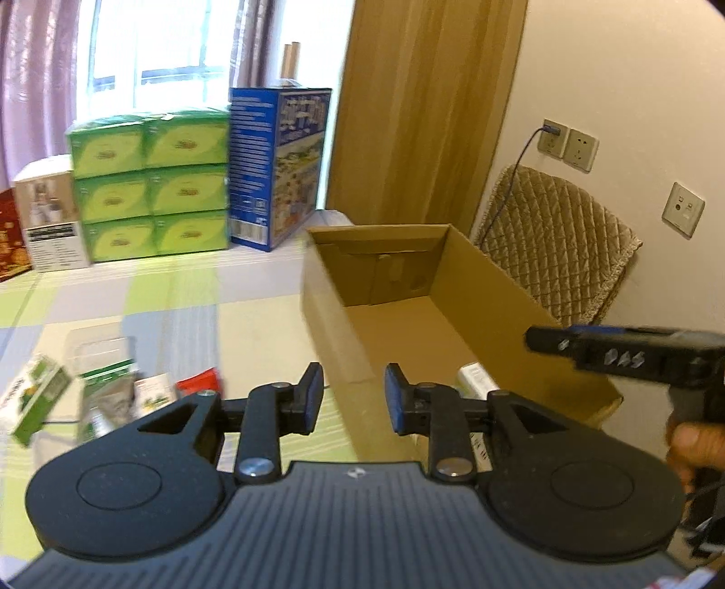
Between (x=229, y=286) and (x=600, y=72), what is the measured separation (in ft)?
2.975

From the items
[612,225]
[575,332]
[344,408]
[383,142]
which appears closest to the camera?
[575,332]

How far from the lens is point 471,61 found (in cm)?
66.2

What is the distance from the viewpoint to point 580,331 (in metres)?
0.167

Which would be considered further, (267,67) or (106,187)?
(267,67)

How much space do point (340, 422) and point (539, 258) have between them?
63.9 centimetres

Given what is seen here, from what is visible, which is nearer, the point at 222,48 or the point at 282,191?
the point at 282,191

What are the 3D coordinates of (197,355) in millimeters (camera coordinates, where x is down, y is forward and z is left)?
(80, 376, 193)

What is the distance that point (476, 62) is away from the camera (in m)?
0.671

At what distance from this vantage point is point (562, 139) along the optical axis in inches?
26.17

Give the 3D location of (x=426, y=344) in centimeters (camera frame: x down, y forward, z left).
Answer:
(7.5, 45.5, -9.6)

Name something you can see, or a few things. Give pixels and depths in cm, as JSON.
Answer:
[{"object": "table", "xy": [190, 290], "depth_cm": 46.7}, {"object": "small packets", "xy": [150, 392], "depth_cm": 28.5}]

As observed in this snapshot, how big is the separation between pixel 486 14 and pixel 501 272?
0.711 m

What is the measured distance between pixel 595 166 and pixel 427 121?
0.418 metres

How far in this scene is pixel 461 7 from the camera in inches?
22.05

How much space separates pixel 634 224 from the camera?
0.542 m

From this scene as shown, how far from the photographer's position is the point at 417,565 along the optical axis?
0.037 metres

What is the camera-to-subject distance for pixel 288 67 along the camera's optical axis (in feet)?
2.680
